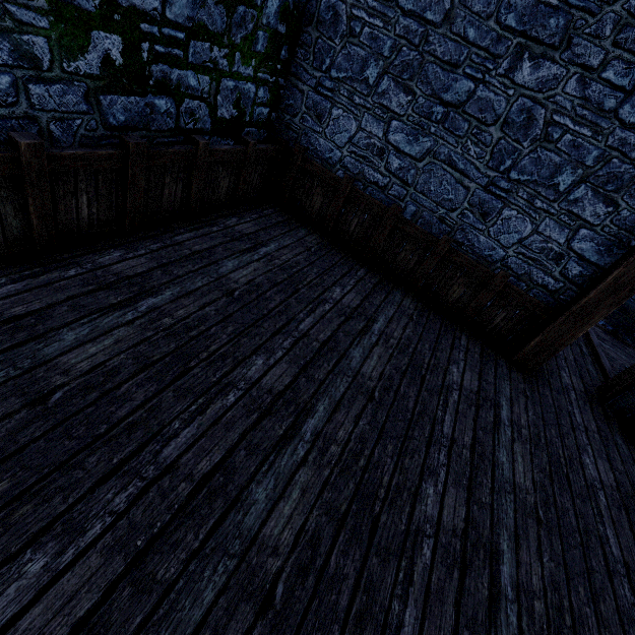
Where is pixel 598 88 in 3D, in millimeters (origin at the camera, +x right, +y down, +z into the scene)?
(3232, -2625, 3765)

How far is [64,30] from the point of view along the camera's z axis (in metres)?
2.61

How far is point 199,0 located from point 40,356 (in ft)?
12.3

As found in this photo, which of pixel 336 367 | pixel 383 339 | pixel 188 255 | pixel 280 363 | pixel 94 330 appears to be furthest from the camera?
pixel 383 339

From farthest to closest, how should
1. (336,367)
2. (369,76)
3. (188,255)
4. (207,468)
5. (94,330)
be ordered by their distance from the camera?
(369,76) → (188,255) → (336,367) → (94,330) → (207,468)

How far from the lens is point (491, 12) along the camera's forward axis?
389 cm

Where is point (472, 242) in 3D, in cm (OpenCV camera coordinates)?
(239, -116, 502)

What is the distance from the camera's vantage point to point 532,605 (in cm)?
258

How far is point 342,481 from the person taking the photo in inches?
106

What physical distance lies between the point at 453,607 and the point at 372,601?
2.20ft

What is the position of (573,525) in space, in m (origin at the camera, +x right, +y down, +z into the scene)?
(2.64, 2.15, 3.35)

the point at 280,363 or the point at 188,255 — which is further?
the point at 188,255

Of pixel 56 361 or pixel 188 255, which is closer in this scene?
pixel 56 361

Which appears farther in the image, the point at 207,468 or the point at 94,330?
the point at 94,330

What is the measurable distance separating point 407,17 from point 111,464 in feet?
19.2

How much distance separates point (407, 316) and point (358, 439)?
2577 millimetres

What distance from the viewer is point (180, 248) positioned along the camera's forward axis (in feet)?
13.4

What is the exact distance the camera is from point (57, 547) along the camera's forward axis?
1766 millimetres

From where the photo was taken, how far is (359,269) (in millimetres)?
5606

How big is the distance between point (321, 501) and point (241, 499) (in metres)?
0.63

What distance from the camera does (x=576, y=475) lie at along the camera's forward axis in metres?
3.94

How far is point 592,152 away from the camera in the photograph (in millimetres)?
4012

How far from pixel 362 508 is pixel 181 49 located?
4.84 metres
